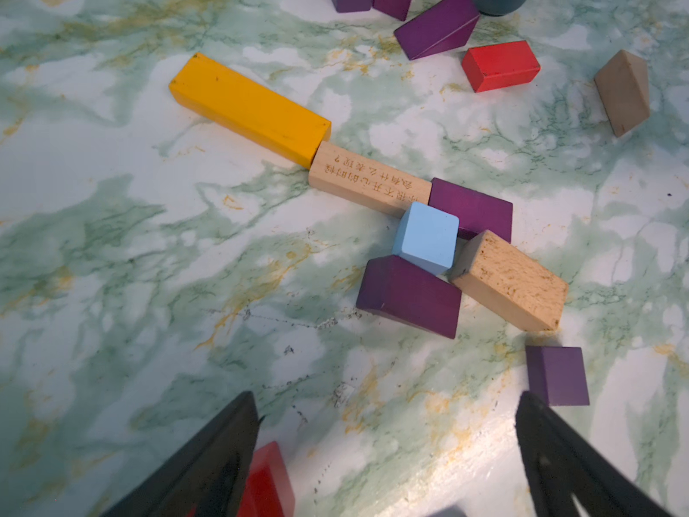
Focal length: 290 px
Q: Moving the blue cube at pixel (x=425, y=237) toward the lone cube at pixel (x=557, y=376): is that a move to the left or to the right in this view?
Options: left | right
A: right
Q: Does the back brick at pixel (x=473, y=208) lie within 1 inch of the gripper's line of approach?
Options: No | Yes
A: No
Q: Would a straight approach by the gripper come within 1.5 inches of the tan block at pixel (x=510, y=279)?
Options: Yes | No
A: No
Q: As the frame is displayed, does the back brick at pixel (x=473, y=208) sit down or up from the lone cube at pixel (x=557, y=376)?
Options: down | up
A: up
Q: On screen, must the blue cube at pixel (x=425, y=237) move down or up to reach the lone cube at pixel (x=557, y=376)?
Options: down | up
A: down
